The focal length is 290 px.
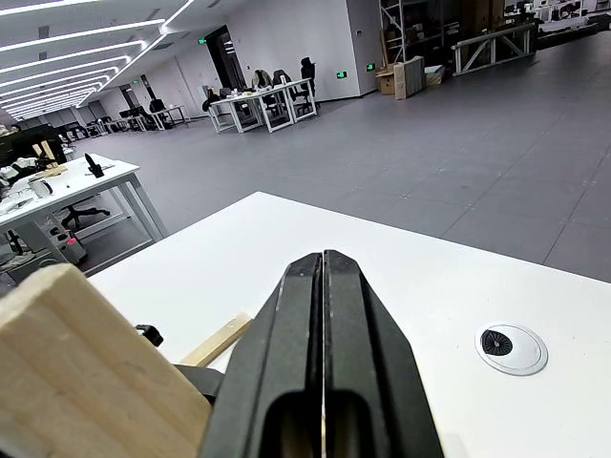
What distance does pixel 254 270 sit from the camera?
1.617ft

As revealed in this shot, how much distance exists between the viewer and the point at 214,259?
0.565 meters

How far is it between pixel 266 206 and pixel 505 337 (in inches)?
22.02

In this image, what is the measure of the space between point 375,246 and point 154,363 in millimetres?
396

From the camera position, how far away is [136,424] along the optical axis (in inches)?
3.26

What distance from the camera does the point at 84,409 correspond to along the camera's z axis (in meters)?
0.073

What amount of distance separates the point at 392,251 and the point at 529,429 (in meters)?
0.257

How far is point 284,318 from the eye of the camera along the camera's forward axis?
0.069m

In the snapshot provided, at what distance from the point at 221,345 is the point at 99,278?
1.439ft

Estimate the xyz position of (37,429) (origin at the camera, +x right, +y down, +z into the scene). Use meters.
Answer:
(-0.065, 0.044, 0.066)

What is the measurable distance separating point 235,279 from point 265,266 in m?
0.054

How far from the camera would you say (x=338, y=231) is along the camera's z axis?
0.528 m

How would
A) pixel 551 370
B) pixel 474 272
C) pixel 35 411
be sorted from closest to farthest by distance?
pixel 35 411 < pixel 551 370 < pixel 474 272

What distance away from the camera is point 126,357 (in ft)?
0.268

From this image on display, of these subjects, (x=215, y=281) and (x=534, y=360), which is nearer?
(x=534, y=360)

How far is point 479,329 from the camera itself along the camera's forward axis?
0.294m

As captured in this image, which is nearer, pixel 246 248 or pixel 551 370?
pixel 551 370

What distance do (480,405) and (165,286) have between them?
0.500 metres

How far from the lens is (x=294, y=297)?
7.4 cm

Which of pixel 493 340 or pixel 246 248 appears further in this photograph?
pixel 246 248

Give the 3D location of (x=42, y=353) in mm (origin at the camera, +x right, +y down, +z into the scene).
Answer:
(-64, 25, 67)

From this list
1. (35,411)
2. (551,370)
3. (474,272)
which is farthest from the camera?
(474,272)

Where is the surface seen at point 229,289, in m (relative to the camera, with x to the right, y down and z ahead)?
(-0.142, 0.074, 0.465)
